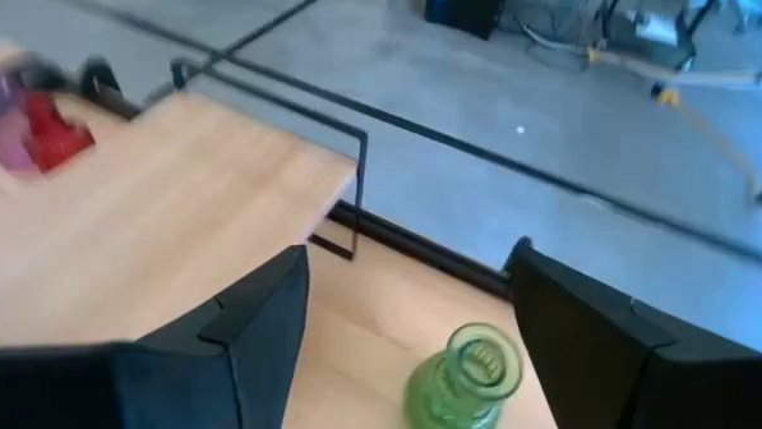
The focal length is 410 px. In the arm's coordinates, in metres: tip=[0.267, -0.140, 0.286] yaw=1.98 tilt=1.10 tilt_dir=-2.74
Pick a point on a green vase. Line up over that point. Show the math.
Green vase: at (461, 384)
Spot straight below the gripper: (385, 422)
Offset right in the image ≈ 0.052 m
Offset up in the image ≈ 0.031 m
Image right, in the arm's axes = (cos(yaw), sin(yaw)) = (cos(1.98), sin(1.98)) = (-0.398, 0.917)
Image up, in the arm's axes = (-sin(yaw), cos(yaw)) = (-0.917, -0.398)
Move = offset right × image right + offset up × image up = 0.052 × (-0.398, 0.917) + 0.031 × (-0.917, -0.398) = (-0.049, 0.035) m
Goal = tip + move = (0.267, -0.140) + (-0.049, 0.035) = (0.218, -0.105) m
Distance to move = √((-0.049)² + 0.035²) = 0.060 m
Already lined up (within 0.02 m)? 0.060 ≥ 0.02, so no
